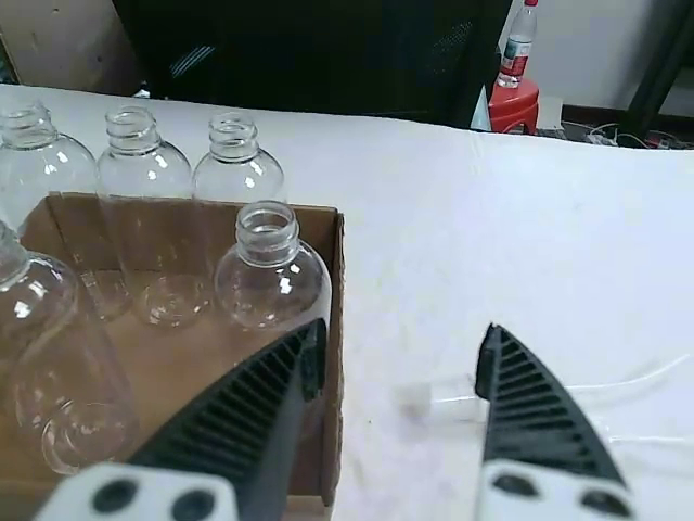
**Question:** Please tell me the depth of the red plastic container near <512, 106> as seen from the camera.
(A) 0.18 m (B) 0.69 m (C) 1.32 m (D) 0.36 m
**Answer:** (C) 1.32 m

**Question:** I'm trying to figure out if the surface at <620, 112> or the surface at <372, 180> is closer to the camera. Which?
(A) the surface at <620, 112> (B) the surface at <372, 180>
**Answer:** (B) the surface at <372, 180>

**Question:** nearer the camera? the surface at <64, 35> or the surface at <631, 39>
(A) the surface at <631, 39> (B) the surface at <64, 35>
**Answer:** (B) the surface at <64, 35>

